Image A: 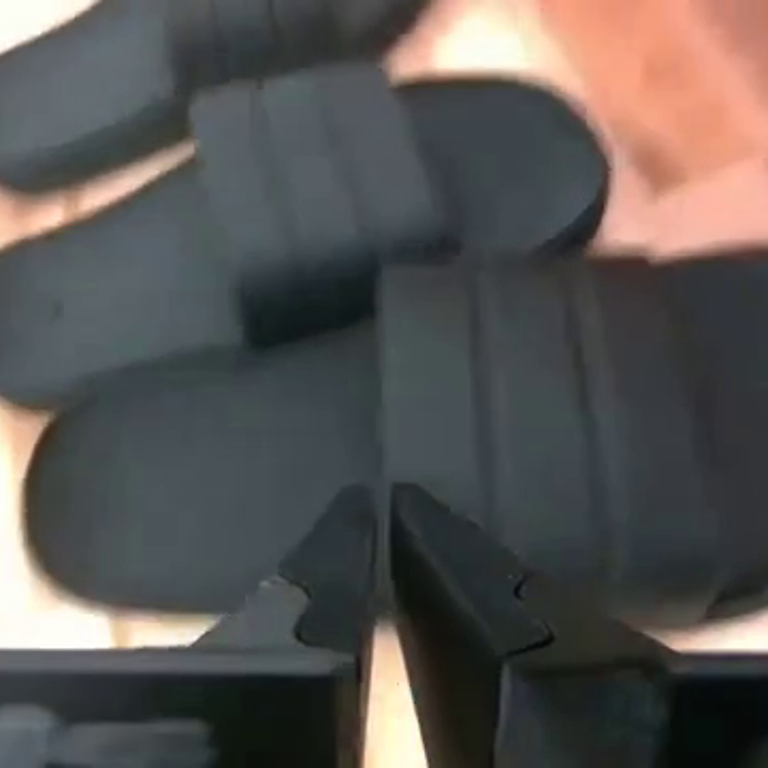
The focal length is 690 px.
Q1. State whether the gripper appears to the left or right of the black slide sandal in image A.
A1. Right.

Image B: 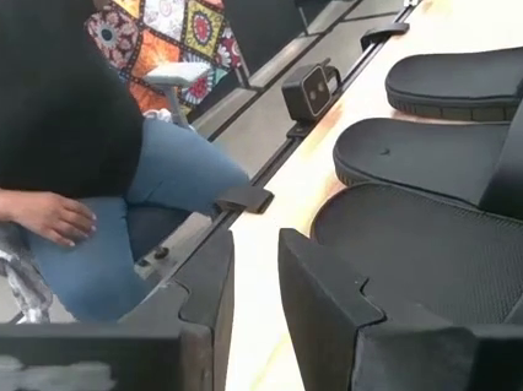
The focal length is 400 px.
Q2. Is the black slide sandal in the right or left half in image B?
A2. Right.

